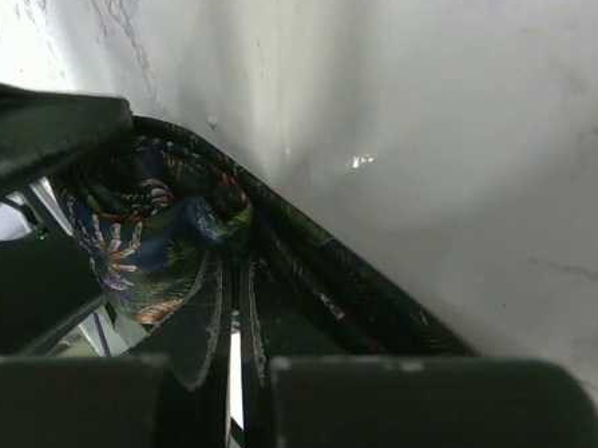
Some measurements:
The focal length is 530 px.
Work out which of the spot at pixel (74, 130) and the spot at pixel (415, 72) is closer to the camera. Reply in plain English.
Answer: Checking the spot at pixel (74, 130) against the spot at pixel (415, 72), the one with less depth is the spot at pixel (415, 72).
Work out which of the spot at pixel (62, 118) and the spot at pixel (490, 15) is closer to the camera. Reply in plain English.
Answer: Checking the spot at pixel (62, 118) against the spot at pixel (490, 15), the one with less depth is the spot at pixel (490, 15).
Work out which of the spot at pixel (201, 10) and the spot at pixel (36, 129) is closer to the camera. Reply in plain English.
Answer: Checking the spot at pixel (201, 10) against the spot at pixel (36, 129), the one with less depth is the spot at pixel (201, 10).
the depth at the spot at pixel (72, 197)? Reply in plain English.
Answer: In camera coordinates, the spot at pixel (72, 197) has a depth of 136 millimeters.
If you measured straight from the spot at pixel (72, 197) to the spot at pixel (62, 118) with a ruler, what would you get? Reply in plain English.
Answer: The Euclidean distance from the spot at pixel (72, 197) to the spot at pixel (62, 118) measures 22 millimeters.
